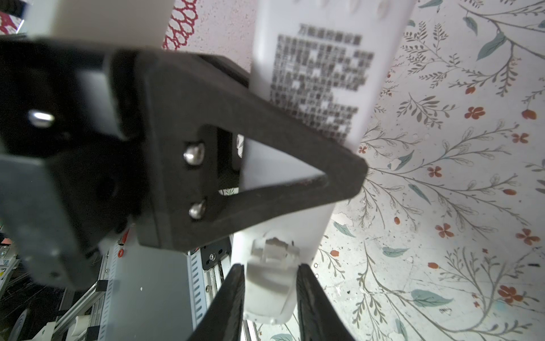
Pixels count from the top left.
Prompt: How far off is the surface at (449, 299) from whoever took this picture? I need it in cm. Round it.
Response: 18

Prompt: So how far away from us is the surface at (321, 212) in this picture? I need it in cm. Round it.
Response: 8

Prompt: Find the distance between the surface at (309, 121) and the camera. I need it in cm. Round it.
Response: 7

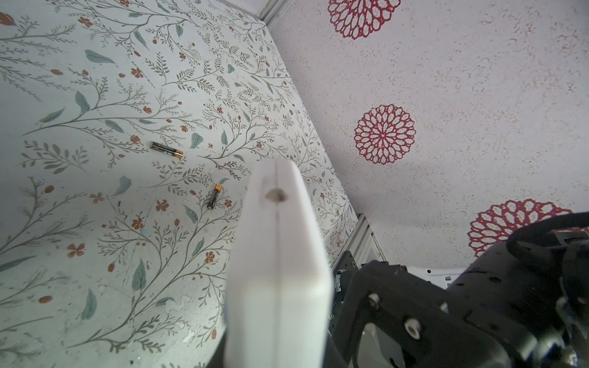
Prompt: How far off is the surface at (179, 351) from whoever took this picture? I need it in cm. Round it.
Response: 24

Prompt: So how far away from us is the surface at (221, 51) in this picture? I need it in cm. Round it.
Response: 48

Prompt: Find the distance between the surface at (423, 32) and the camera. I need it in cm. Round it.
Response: 52

